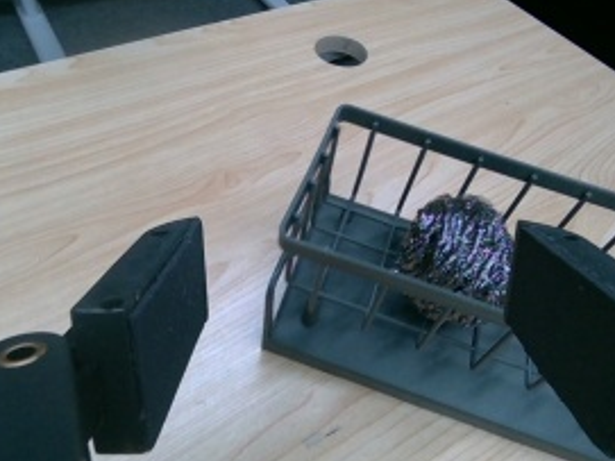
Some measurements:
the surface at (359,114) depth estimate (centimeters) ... 24.5
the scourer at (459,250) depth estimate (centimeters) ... 21.2
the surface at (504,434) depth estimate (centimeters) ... 25.7
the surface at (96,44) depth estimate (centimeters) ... 141.6
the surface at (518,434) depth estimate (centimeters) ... 25.4
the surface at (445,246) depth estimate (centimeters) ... 21.4
